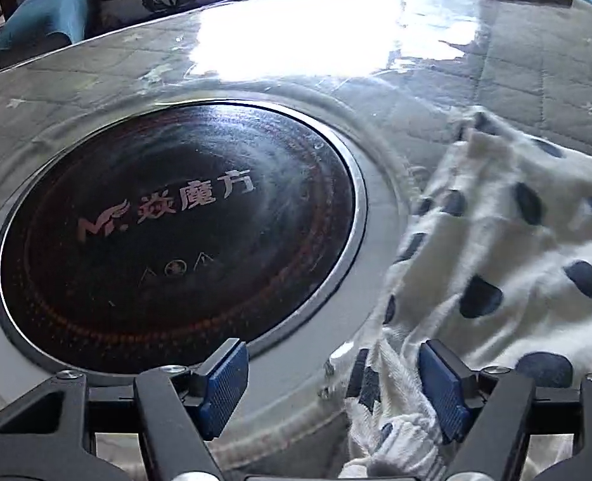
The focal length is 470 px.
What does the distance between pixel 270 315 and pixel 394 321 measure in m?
0.075

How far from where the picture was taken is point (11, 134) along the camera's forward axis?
1.232 feet

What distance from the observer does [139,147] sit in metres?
0.333

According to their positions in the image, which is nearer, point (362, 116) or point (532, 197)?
point (532, 197)

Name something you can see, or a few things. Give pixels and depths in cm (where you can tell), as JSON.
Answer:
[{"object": "grey quilted star cover", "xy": [553, 62], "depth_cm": 39.5}, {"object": "garment", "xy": [395, 429]}, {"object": "round black induction hob", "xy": [178, 233], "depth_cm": 26.7}]

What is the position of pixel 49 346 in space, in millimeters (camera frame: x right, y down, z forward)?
(-131, 55, 222)

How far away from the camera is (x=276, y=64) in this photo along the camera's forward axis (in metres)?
0.406

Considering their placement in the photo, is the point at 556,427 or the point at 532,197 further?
the point at 532,197

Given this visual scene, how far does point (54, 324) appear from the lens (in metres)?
0.232

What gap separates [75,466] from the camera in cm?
6.2

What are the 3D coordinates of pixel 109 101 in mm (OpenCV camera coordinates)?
(-169, -123, 390)

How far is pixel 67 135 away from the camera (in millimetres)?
360

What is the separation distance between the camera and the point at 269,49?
0.432 metres

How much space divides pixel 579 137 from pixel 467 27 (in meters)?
0.218

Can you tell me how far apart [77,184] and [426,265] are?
0.249 m

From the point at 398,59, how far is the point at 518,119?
12.9cm

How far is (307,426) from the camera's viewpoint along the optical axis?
0.183m

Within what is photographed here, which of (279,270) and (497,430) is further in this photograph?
(279,270)
